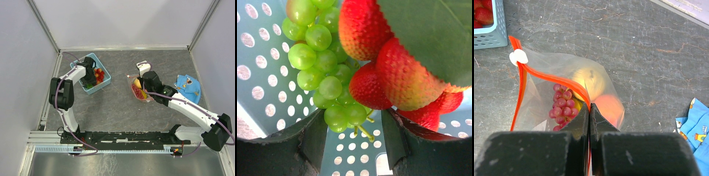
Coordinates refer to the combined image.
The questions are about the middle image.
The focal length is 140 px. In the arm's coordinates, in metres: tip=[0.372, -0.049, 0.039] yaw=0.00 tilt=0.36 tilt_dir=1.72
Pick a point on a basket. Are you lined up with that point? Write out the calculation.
Basket: at (266, 73)
Where the gripper would land: (354, 106)
Offset right in the picture ≈ -0.056 m
Offset up in the picture ≈ 0.052 m
Picture right, in the arm's axes = (cos(yaw), sin(yaw)) = (cos(0.00), sin(0.00)) = (1.000, 0.000)
Picture up, in the arm's axes = (-sin(yaw), cos(yaw)) = (0.000, 1.000)
Move = offset right × picture right + offset up × picture up = -0.056 × (1.000, 0.000) + 0.052 × (0.000, 1.000) = (-0.056, 0.052) m
Goal = tip + move = (0.372, -0.049) + (-0.056, 0.052) = (0.316, 0.003) m
Distance to move = √((-0.056)² + 0.052²) = 0.076 m
Lined up (within 0.02 m)? 0.076 ≥ 0.02, so no
